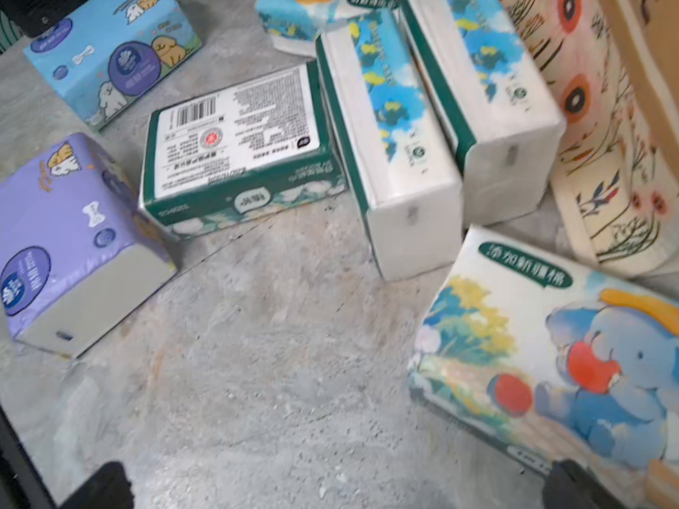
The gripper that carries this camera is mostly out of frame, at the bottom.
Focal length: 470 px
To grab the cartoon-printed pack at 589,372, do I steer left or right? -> right
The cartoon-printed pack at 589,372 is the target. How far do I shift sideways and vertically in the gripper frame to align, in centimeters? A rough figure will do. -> right by 12 cm, then down by 6 cm
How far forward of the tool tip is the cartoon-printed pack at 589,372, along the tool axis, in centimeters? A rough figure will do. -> about 10 cm
